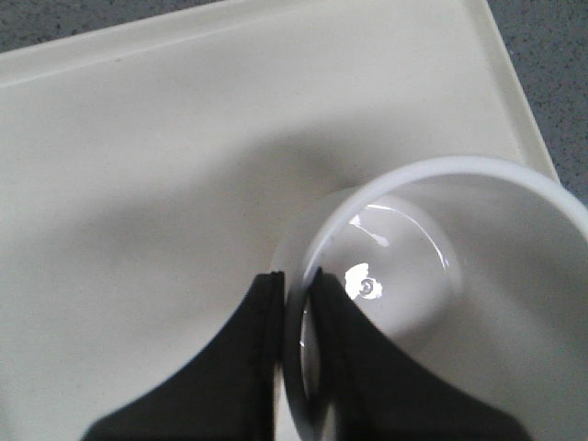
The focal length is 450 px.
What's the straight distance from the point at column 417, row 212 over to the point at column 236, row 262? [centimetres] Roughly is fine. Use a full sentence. The 3D distance between the point at column 417, row 212 and the point at column 236, row 262 comes to 9 cm.
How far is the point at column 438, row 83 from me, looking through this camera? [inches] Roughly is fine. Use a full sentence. The camera is separated from the point at column 438, row 83 by 10 in.
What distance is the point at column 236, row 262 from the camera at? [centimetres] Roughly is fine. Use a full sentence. Along the camera's viewing axis, the point at column 236, row 262 is 21 cm out.
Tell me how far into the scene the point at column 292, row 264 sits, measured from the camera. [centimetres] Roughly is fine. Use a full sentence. The z-distance from the camera to the point at column 292, row 264 is 11 cm.
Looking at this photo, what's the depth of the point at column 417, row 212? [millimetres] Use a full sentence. The distance between the lens and the point at column 417, row 212 is 185 mm.
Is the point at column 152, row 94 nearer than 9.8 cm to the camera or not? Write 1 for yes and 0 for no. 0
